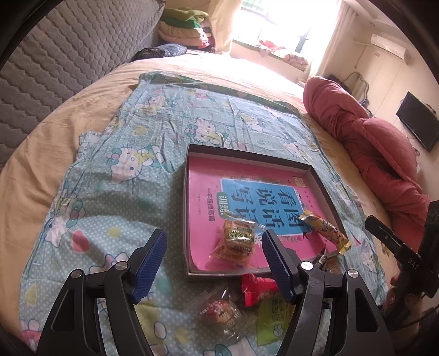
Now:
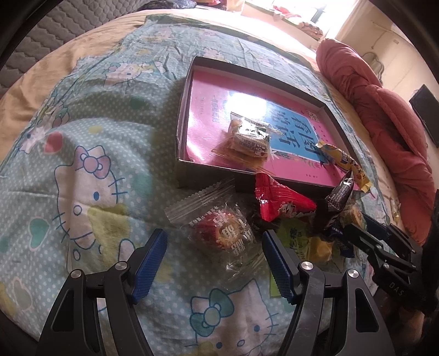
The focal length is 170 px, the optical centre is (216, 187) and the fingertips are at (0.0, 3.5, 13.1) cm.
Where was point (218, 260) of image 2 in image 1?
[219, 327]
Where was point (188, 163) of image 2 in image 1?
[194, 275]
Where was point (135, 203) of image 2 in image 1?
[161, 298]
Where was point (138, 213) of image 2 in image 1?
[164, 304]
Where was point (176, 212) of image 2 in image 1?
[189, 302]
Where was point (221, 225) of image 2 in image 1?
[219, 313]
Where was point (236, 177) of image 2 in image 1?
[228, 277]
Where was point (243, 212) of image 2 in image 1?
[234, 299]
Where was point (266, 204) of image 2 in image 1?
[249, 295]
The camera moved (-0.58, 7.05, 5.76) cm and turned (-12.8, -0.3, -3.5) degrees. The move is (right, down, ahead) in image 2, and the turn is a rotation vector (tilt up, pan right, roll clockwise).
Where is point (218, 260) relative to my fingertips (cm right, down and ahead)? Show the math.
Match in image 1: (219, 327)
Lens distortion: too large to triangulate
Depth ≈ 11.6 cm
Right of the camera ≈ 0.2 cm
Down from the camera ≈ 5.3 cm
Offset = (right, down, depth) - fingertips = (0.2, 5.3, 11.6) - (0.0, 3.5, 13.1) = (0.2, 1.8, -1.5) cm
Is that point where the fingertips would close? maybe
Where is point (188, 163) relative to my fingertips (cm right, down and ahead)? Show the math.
Match in image 1: (194, 275)
Lens distortion: too large to triangulate
Depth ≈ 11.9 cm
Right of the camera = (x - centre x) * depth / focal length = (188 - 216) * 11.9 / 170 = -2.0 cm
Down from the camera = (y - centre y) * depth / focal length = (163 - 187) * 11.9 / 170 = -1.7 cm
Offset = (right, down, depth) - fingertips = (-2.0, -1.7, 11.9) - (0.0, 3.5, 13.1) = (-2.0, -5.2, -1.2) cm
Is that point where the fingertips would close? no
